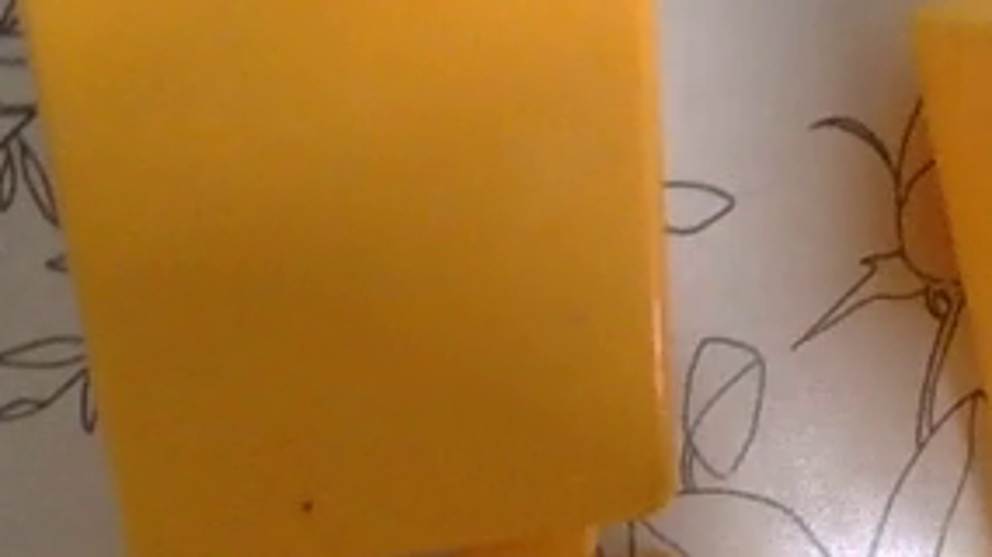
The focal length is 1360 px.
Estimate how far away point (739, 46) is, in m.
0.085
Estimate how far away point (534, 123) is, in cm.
6.9
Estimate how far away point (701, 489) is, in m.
0.094
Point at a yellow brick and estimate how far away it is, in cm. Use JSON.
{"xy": [342, 67], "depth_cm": 6.7}
